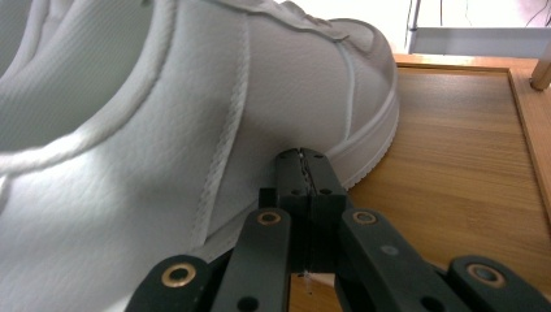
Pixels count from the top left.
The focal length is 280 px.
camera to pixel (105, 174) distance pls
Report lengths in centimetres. Relative to the camera, pixel (105, 174) sits at a depth of 9.8 cm.
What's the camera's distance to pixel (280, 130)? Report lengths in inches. Relative to the camera, pixel (280, 130) sits at a depth of 4.0 in.
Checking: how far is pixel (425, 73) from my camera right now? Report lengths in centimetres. The distance from the camera to pixel (425, 73) is 23.4 cm.
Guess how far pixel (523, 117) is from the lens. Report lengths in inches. Pixel (523, 117) appears at a camera distance of 6.9 in.
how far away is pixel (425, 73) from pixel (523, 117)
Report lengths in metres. Between pixel (523, 117) and pixel (425, 73), the distance is 0.080 m.
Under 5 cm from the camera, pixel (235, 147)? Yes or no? No.
